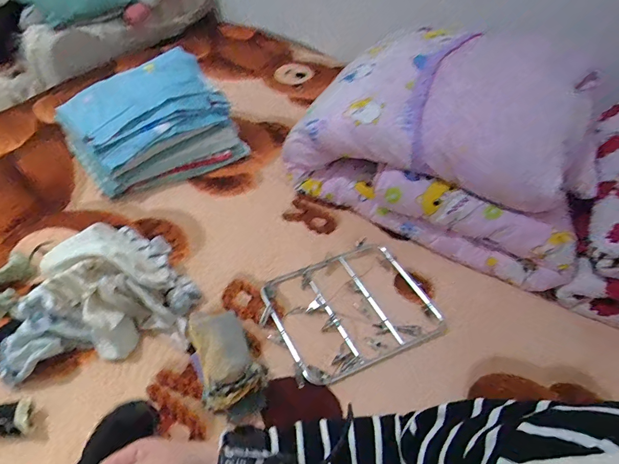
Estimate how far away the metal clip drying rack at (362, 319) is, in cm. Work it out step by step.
Edge pixels: (280, 341), (417, 281)
Real span ≈ 31.5 cm
Span in the image = √((417 − 280)² + (341 − 281)²) = 150 px
Focal length ≈ 390 px
Distance = focal length × real span ÷ span in the image = 390 × 31.5 ÷ 150 = 81.9 cm
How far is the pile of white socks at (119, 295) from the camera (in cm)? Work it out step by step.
Edge pixels: (96, 223), (177, 339)
Real span ≈ 26.7 cm
Span in the image = √((177 − 96)² + (339 − 223)²) = 141 px
Distance = focal length × real span ÷ span in the image = 390 × 26.7 ÷ 141 = 73.9 cm
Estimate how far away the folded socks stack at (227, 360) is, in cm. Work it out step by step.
Edge pixels: (216, 312), (243, 423)
Real span ≈ 20.1 cm
Span in the image = √((243 − 216)² + (423 − 312)²) = 114 px
Distance = focal length × real span ÷ span in the image = 390 × 20.1 ÷ 114 = 68.8 cm
